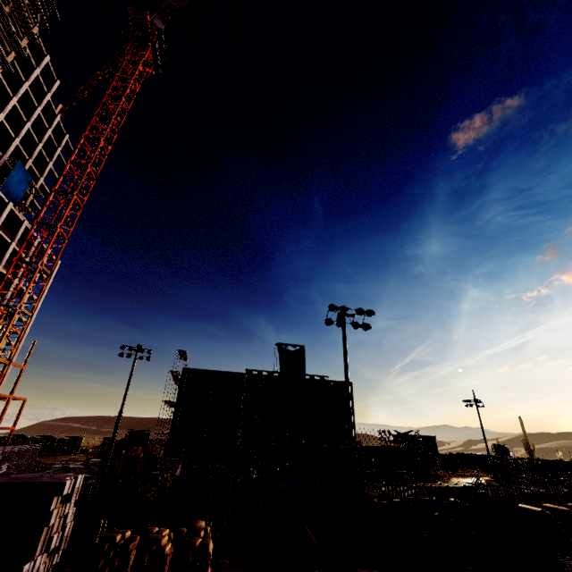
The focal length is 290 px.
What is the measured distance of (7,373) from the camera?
4428cm

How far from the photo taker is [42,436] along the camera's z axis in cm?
5112

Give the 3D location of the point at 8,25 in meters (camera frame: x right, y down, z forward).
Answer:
(-37.14, -34.87, 38.28)

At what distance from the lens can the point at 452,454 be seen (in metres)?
52.0

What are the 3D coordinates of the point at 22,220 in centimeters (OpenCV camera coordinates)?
(-3946, -985, 4288)

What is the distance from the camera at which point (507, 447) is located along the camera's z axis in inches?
1791

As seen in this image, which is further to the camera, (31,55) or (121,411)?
(31,55)

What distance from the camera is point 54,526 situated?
9.09 meters

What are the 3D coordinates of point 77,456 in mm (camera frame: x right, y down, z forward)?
(-34729, 28333, 47594)

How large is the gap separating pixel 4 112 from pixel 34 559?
188ft

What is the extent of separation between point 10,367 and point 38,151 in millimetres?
37193

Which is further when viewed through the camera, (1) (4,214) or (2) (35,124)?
(2) (35,124)

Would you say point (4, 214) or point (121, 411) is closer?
point (121, 411)

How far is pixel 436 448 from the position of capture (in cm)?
4784

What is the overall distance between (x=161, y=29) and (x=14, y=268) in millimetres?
49618

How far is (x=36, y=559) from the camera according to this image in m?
8.27

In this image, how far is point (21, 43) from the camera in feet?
132

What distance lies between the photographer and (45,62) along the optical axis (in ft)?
156

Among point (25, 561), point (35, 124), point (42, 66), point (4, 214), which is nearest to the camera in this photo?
point (25, 561)

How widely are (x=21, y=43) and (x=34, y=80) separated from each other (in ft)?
21.2

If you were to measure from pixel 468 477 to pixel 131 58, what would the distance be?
8821 centimetres

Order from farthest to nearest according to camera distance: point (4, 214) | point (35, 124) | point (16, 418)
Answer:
1. point (35, 124)
2. point (16, 418)
3. point (4, 214)

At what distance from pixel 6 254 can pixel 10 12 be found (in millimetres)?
33818
